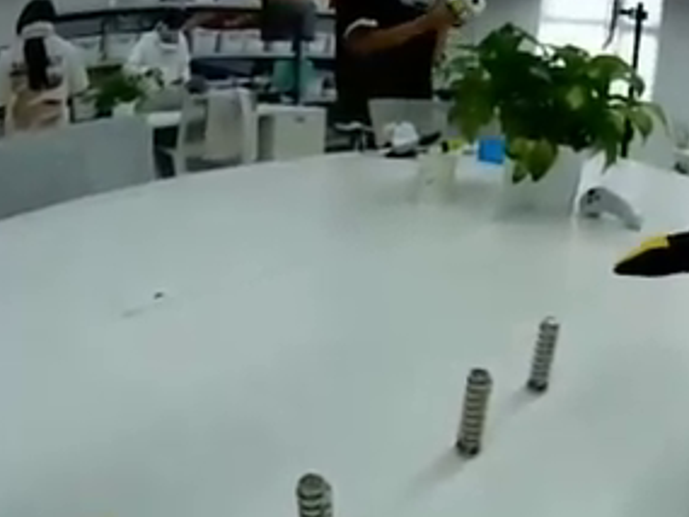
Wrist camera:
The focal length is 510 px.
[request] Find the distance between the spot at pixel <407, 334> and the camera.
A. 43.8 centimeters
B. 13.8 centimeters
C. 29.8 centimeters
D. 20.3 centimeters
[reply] A.
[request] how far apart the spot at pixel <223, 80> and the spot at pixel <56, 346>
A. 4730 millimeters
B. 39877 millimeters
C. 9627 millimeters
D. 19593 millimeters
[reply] A.
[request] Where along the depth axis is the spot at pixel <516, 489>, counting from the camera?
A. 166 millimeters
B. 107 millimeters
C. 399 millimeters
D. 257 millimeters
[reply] D.
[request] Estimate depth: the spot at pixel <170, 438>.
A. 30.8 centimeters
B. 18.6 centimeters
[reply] A.
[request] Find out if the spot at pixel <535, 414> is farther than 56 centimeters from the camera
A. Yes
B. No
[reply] B.
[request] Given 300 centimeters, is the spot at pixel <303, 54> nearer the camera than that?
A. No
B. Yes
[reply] A.
